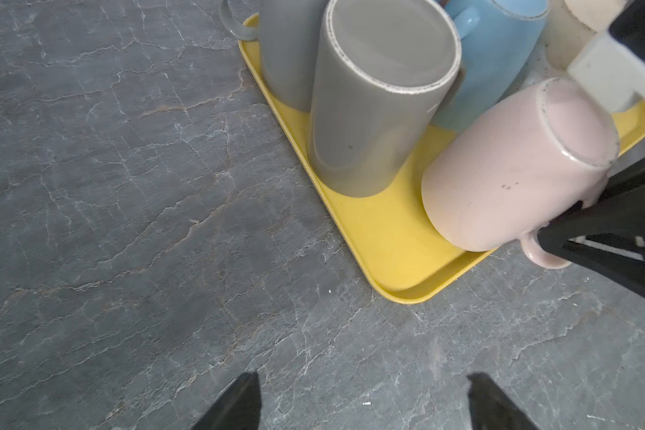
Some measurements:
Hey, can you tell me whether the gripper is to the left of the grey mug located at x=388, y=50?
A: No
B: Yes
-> B: Yes
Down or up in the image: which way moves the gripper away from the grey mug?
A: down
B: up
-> A: down
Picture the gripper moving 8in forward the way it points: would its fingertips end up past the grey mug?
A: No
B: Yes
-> B: Yes
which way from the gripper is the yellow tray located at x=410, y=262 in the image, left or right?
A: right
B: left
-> A: right
